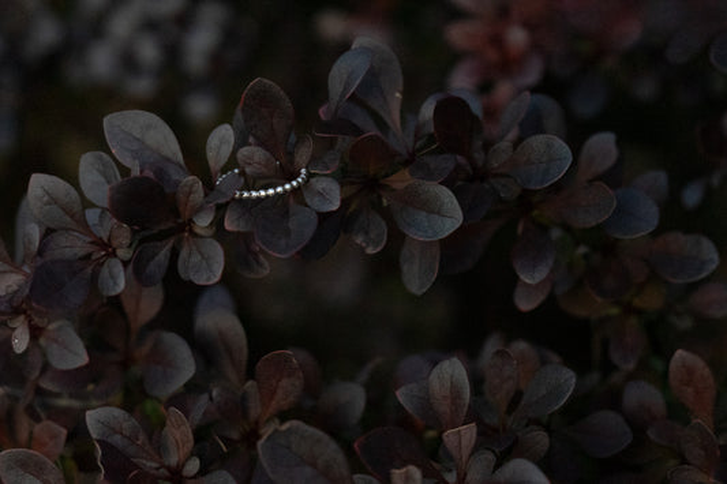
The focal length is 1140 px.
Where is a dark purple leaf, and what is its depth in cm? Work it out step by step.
Location: (382, 82)
Endpoints: (371, 38), (394, 130)
Size in pixels = sqrt((394 - 371)**2 + (130 - 38)**2) = 95 px
True size ~ 2.1 cm
Distance = focal length * true size / size in pixels = 1140 * 2.1 / 95 = 25.2 cm
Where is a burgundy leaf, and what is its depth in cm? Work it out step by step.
Location: (268, 116)
Endpoints: (255, 79), (283, 161)
Size in pixels = sqrt((283 - 255)**2 + (161 - 79)**2) = 87 px
True size ~ 1.8 cm
Distance = focal length * true size / size in pixels = 1140 * 1.8 / 87 = 23.6 cm
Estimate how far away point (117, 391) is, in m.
0.259
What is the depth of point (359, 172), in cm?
24.2
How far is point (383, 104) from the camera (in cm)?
24.8
